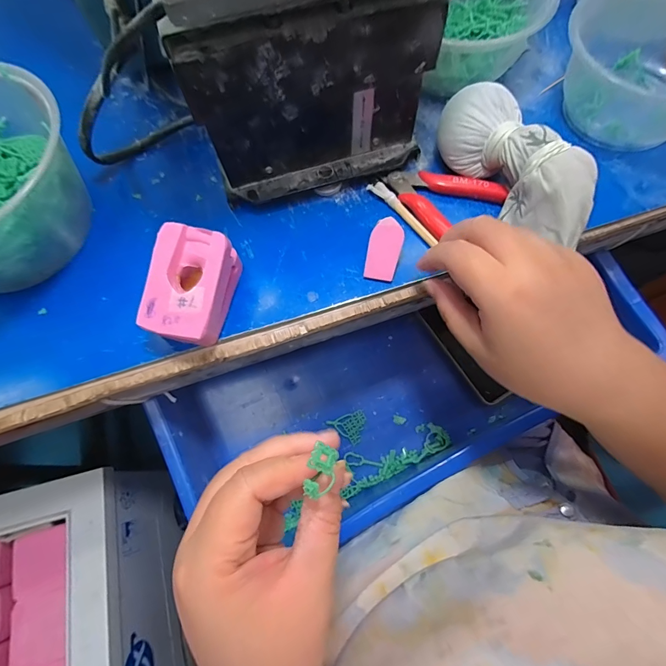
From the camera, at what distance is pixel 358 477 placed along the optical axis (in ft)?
1.211

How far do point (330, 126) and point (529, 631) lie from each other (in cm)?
30.5

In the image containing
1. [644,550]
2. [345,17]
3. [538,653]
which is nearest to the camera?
[538,653]

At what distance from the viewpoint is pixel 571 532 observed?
7.56 inches

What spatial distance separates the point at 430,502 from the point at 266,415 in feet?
0.592

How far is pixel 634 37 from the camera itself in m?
0.331

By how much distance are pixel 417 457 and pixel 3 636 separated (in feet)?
1.409

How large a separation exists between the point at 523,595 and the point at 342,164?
29.2cm

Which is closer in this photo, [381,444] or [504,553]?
[504,553]

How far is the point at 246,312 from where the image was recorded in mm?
262

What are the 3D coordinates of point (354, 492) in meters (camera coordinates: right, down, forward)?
(0.022, 0.160, 0.365)

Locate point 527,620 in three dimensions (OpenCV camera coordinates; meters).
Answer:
(0.086, 0.127, 0.161)

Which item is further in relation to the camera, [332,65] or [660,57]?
[660,57]

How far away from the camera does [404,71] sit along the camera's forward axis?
0.767ft

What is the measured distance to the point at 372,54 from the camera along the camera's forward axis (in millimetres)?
217

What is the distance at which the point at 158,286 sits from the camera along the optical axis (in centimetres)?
23.1

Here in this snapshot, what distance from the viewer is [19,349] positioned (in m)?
0.259

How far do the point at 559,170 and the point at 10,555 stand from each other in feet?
1.945

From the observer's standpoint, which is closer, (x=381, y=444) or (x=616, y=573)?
(x=616, y=573)

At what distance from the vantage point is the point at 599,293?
0.646ft

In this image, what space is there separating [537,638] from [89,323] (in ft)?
1.031

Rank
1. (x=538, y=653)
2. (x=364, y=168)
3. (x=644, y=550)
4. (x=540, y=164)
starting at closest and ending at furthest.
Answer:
1. (x=538, y=653)
2. (x=644, y=550)
3. (x=540, y=164)
4. (x=364, y=168)

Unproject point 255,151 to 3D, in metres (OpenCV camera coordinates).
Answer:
(-0.055, -0.129, 0.259)
